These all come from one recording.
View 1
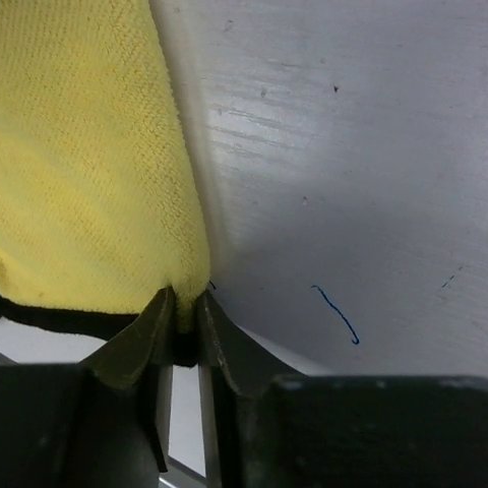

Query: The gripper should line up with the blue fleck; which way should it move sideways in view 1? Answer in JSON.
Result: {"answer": "right"}
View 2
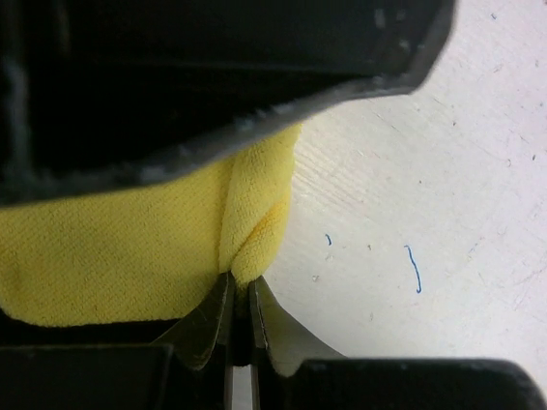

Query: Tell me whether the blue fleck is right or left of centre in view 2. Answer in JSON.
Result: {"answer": "right"}
